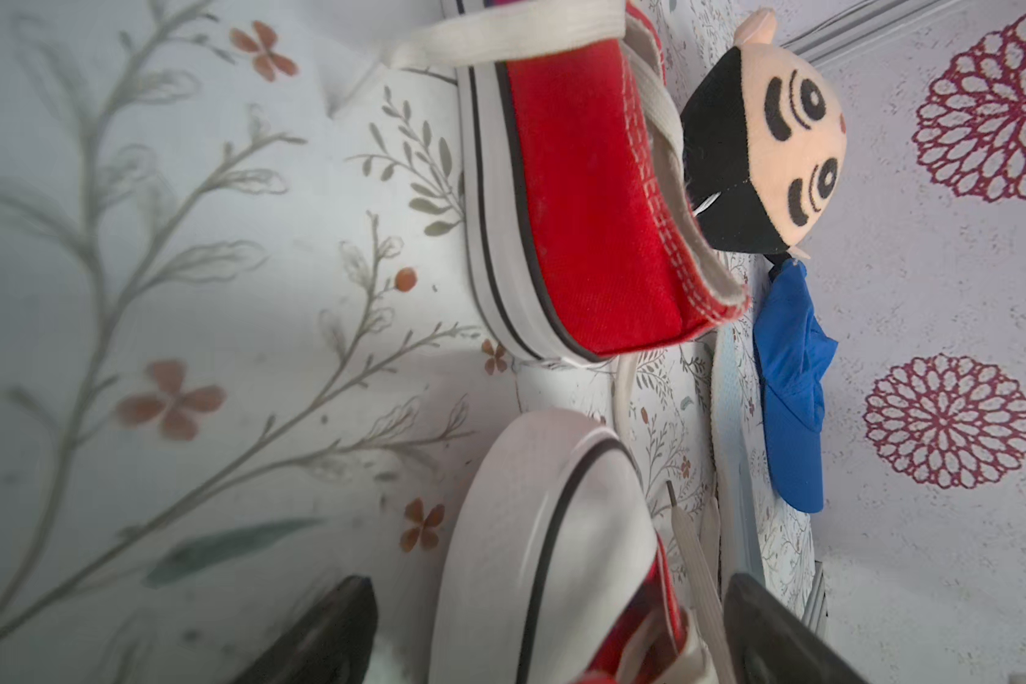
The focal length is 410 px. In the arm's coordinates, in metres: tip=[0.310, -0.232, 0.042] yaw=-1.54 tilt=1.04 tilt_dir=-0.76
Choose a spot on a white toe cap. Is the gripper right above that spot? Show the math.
White toe cap: pixel (596, 546)
Going straight down, the gripper lands at: (559, 594)
Offset right in the image ~ 0.010 m
Offset up in the image ~ 0.009 m
Image right, in the arm's axes = (cos(yaw), sin(yaw)) = (cos(-1.54), sin(-1.54)) = (0.031, -1.000)
Image up, in the arm's axes = (-sin(yaw), cos(yaw)) = (1.000, 0.031)
Move = offset right * image right + offset up * image up = 0.010 * (0.031, -1.000) + 0.009 * (1.000, 0.031) = (0.009, -0.010) m
Target = tip + move = (0.310, -0.232) + (0.009, -0.010) = (0.319, -0.242) m
Length of the move = sqrt(0.009**2 + (-0.010)**2) = 0.013 m
Lined up (within 0.02 m)? 0.013 < 0.02, so yes
